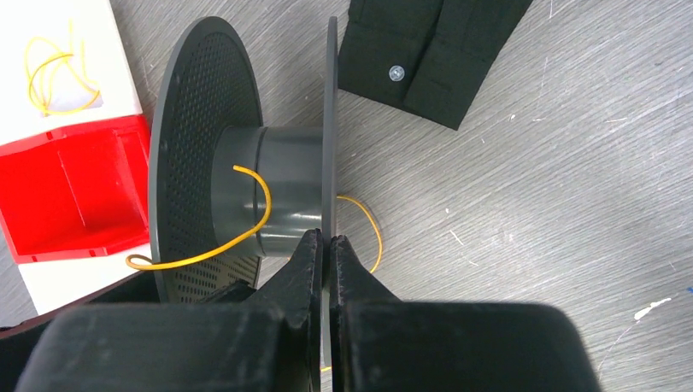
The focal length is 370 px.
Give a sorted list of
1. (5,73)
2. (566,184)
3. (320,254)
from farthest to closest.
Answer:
(5,73) → (566,184) → (320,254)

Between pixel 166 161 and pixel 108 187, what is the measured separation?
1.121 ft

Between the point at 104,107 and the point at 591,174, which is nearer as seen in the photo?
the point at 591,174

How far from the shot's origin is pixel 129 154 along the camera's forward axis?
34.0cm

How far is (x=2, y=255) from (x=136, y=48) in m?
0.405

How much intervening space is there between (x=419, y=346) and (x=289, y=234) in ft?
0.525

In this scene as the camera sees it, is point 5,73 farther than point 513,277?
Yes

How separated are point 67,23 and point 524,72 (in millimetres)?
433

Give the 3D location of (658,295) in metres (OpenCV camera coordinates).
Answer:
(0.233, 0.074, 0.280)

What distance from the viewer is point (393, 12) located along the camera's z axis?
0.911 ft

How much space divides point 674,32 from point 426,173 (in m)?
0.178

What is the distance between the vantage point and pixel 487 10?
0.259 m

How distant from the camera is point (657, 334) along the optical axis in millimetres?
287

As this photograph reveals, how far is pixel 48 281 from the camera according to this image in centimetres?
39.8

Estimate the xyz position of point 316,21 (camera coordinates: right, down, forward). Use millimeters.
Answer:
(-25, -142, 300)

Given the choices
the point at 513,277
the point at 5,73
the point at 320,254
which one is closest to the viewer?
the point at 320,254

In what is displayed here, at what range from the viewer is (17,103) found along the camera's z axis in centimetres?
39.3

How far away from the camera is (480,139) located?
28.8 centimetres

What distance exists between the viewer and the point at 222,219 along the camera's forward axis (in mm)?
181

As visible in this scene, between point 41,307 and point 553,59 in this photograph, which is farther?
point 41,307

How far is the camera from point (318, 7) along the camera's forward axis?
29.7 centimetres

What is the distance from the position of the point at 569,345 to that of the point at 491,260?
297 millimetres

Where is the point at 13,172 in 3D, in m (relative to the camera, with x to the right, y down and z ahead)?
(-0.355, -0.025, 0.379)
